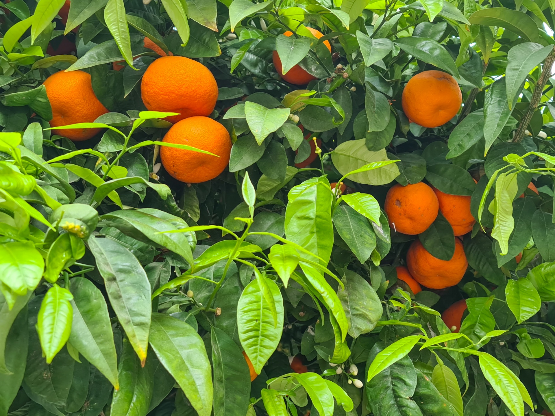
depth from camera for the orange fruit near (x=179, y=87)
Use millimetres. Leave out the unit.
607
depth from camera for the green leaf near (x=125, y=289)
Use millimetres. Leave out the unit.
434
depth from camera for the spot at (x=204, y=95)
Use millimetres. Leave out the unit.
630
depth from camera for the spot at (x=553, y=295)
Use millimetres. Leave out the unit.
639
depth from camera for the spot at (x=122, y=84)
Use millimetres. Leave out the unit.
660
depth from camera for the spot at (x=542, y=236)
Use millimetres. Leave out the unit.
664
